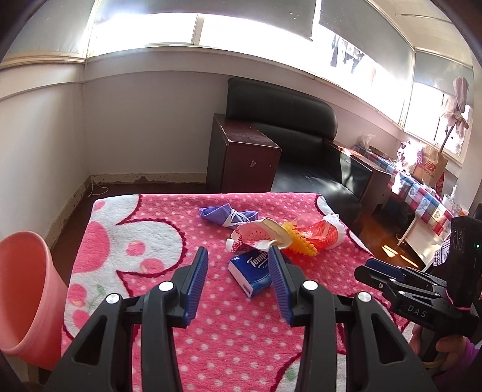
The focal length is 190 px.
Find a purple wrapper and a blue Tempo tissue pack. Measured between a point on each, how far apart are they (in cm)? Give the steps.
Purple wrapper: pixel (226, 212), depth ≈ 31.3 cm
Blue Tempo tissue pack: pixel (253, 271), depth ≈ 22.1 cm
Gap in the image plane ≈ 8.0 cm
Depth gap = 31.3 - 22.1 = 9.2 cm
Straight-line distance = √(gap in the image plane² + depth gap²) = √(8.0² + 9.2²) = 12.2 cm
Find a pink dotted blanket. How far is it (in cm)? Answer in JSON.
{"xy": [235, 325], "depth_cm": 18.1}
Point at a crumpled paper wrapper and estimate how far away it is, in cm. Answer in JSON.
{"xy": [256, 233], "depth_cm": 25.2}
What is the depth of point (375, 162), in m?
1.32
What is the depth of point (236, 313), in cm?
19.5
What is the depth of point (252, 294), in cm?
21.0
